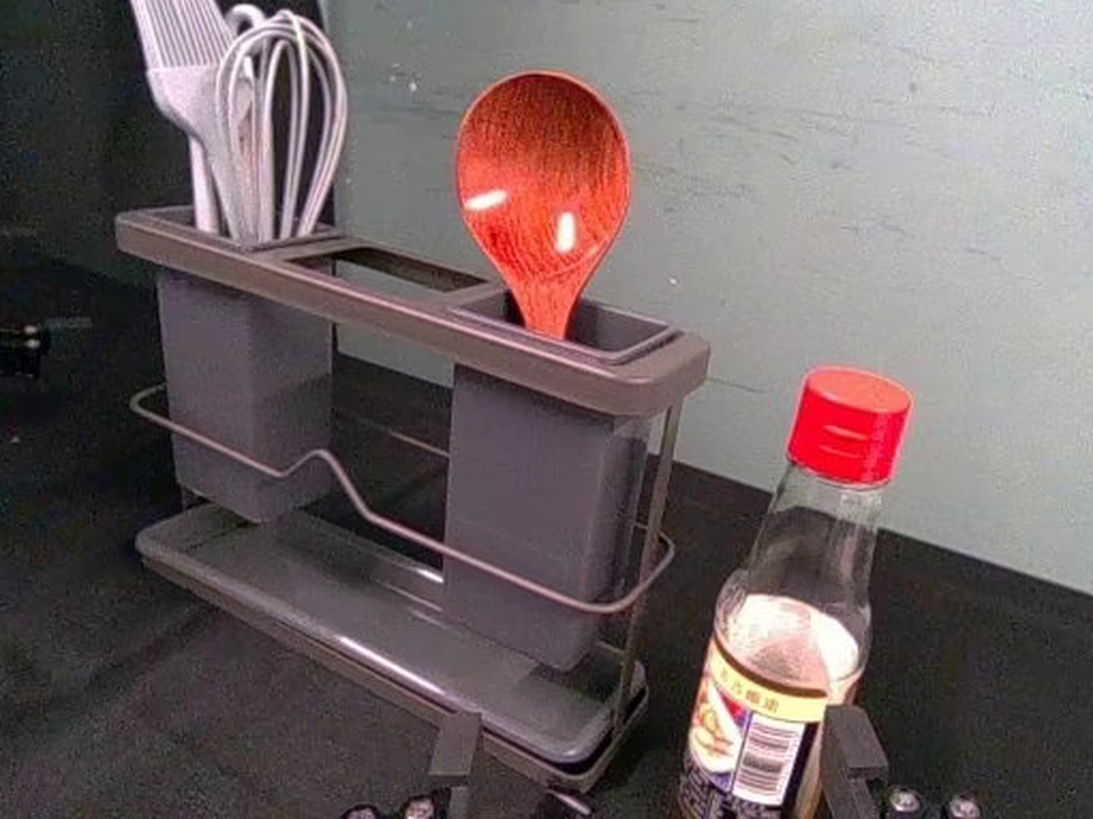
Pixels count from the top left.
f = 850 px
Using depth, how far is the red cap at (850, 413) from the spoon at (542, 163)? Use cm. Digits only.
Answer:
14.1
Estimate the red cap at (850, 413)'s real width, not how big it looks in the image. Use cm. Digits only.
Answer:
2.7
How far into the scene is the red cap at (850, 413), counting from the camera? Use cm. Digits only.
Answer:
21.4
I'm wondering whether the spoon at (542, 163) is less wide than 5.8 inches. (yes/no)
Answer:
yes
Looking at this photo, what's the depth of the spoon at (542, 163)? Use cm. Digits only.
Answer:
28.8
